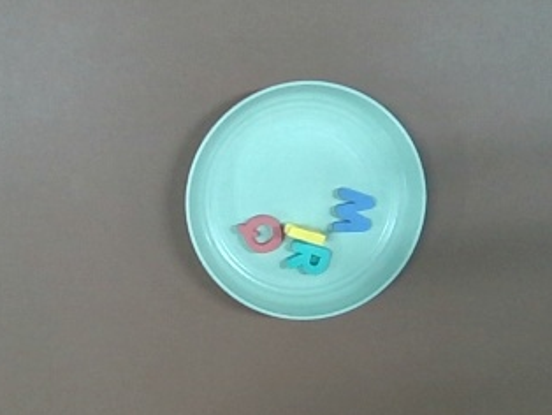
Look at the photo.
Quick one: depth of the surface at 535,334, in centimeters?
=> 63.9 cm.
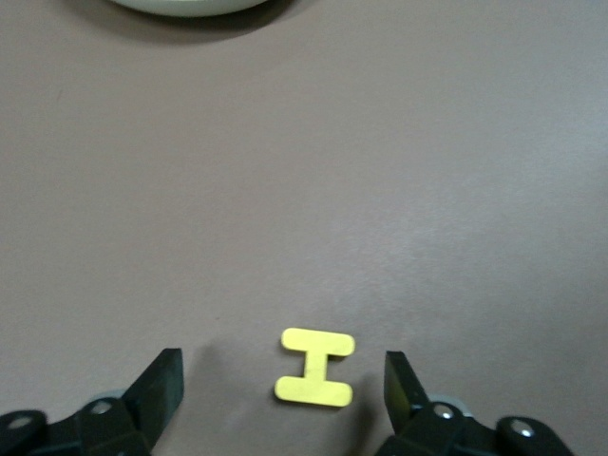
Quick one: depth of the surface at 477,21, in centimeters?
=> 27.1 cm.
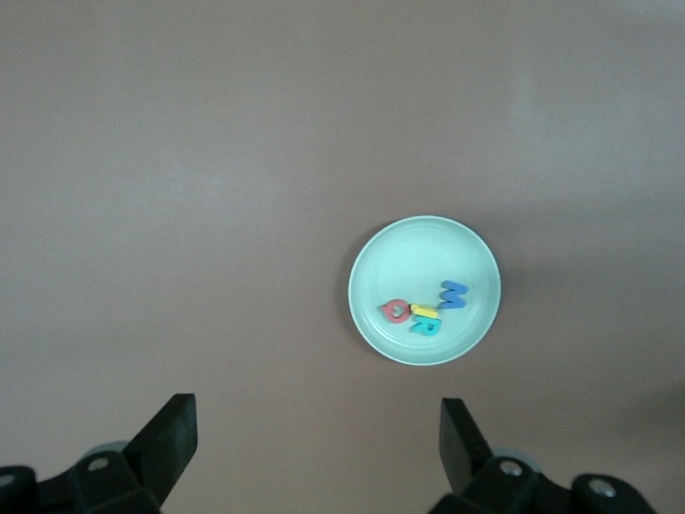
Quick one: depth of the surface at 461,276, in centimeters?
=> 55.9 cm.
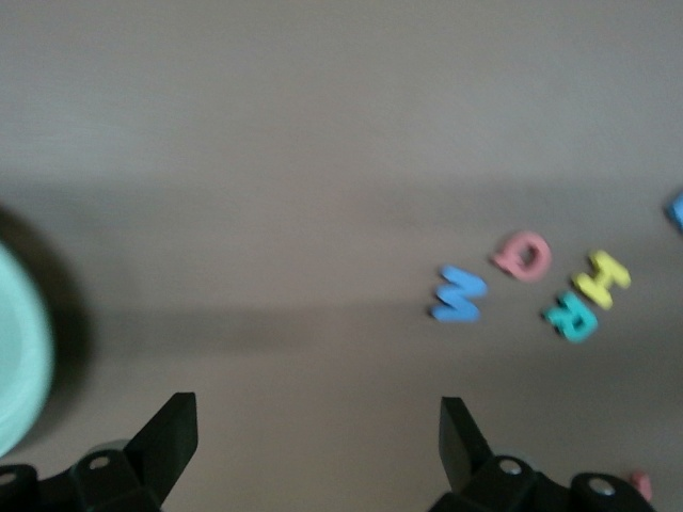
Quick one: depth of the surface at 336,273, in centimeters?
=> 28.6 cm.
